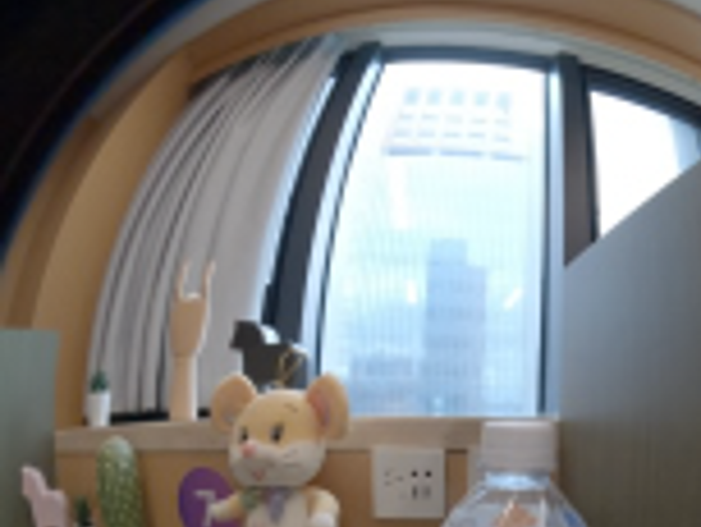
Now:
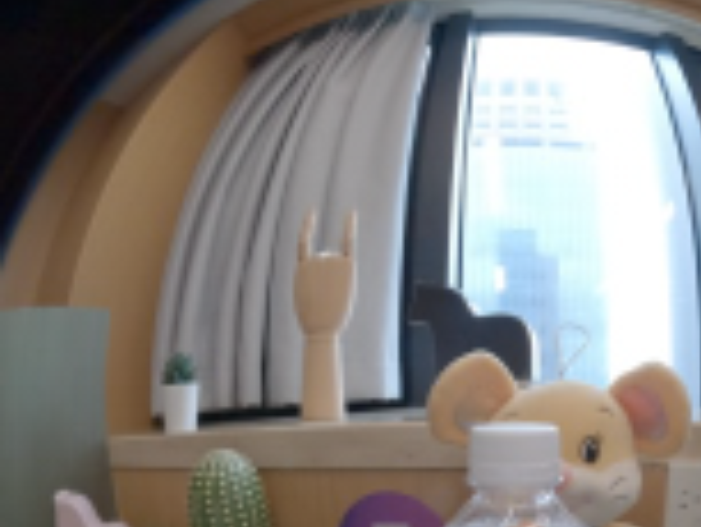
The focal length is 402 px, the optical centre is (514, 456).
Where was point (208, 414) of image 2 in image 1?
[117, 416]
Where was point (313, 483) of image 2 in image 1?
[165, 461]
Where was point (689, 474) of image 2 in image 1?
[390, 457]
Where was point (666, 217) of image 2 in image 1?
[519, 235]
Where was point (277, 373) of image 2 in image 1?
[167, 383]
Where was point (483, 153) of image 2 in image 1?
[358, 182]
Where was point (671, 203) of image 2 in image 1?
[526, 221]
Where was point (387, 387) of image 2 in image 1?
hidden
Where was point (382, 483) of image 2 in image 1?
[199, 461]
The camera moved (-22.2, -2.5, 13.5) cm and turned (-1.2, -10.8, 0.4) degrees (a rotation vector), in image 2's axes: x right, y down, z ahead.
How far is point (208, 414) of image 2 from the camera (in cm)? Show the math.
In image 1: (117, 416)
Lens distortion: too large to triangulate
Estimated depth ≈ 60.0 cm
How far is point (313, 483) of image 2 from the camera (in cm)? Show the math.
In image 1: (165, 461)
Lens distortion: too large to triangulate
Estimated depth ≈ 35.4 cm
